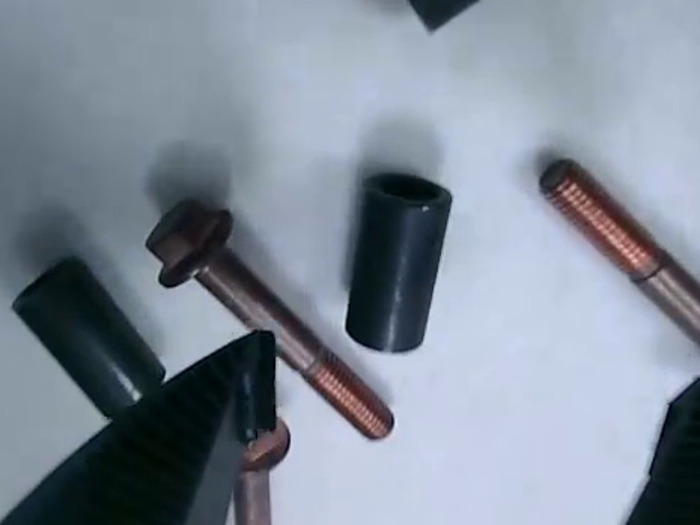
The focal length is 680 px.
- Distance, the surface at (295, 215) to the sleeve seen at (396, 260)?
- Approximately 2.6 cm.
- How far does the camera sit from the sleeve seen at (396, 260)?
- Approximately 12.9 cm.
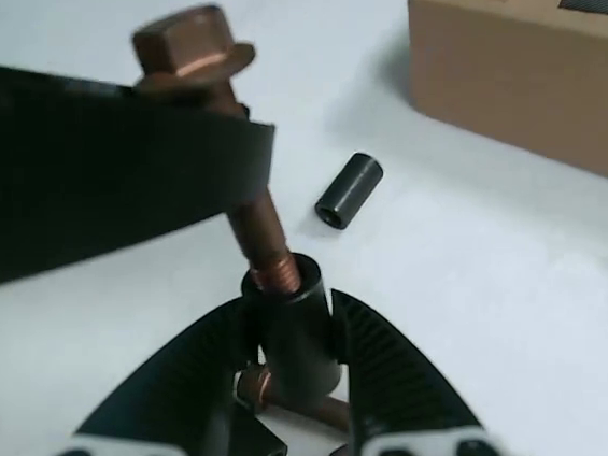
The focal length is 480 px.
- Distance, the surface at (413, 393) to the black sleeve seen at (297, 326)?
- Approximately 3.8 cm.
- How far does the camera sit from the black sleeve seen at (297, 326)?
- Approximately 12.2 cm.
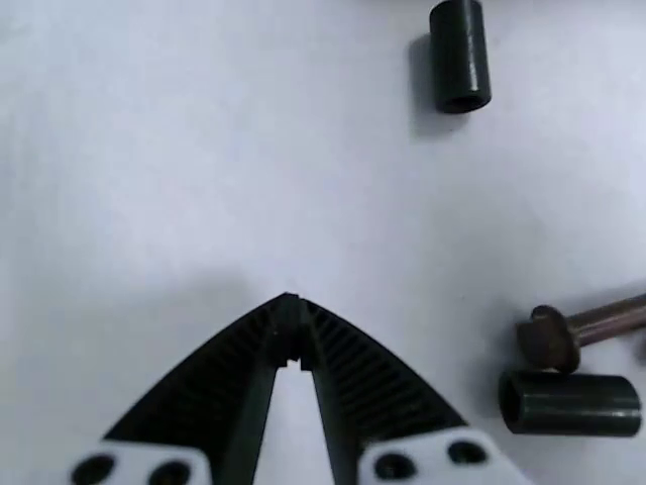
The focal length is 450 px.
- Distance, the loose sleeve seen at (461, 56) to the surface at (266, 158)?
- Approximately 7.4 cm.
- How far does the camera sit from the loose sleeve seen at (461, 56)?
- Approximately 15.3 cm.
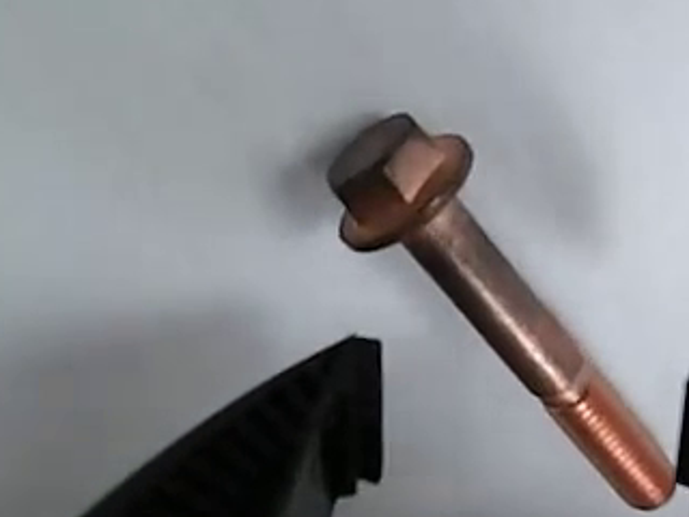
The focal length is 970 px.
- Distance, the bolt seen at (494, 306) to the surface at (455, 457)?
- Approximately 3.6 cm.
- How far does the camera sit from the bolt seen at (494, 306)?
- Approximately 13.5 cm.
